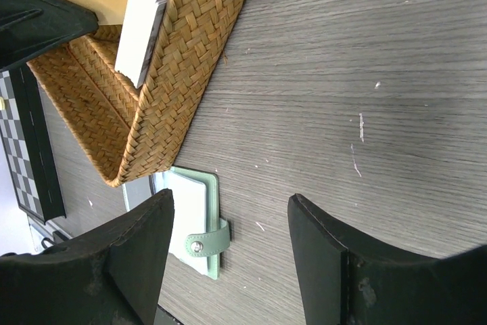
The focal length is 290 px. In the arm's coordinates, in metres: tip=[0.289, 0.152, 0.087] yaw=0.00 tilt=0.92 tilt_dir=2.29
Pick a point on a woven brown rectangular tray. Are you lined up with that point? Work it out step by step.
Woven brown rectangular tray: pixel (111, 133)
Spot straight below the gripper: (302, 168)
Offset right in the image ≈ -0.209 m
Offset up in the image ≈ 0.008 m
Image right, in the arm's axes = (cos(yaw), sin(yaw)) = (cos(0.00), sin(0.00)) = (1.000, 0.000)
Image up, in the arm's axes = (-sin(yaw), cos(yaw)) = (0.000, 1.000)
Move = offset right × image right + offset up × image up = -0.209 × (1.000, 0.000) + 0.008 × (0.000, 1.000) = (-0.209, 0.008) m
Target = tip + move = (0.289, 0.152) + (-0.209, 0.008) = (0.080, 0.160) m
Length of the move = √((-0.209)² + 0.008²) = 0.209 m
Lined up (within 0.02 m)? 0.209 ≥ 0.02, so no
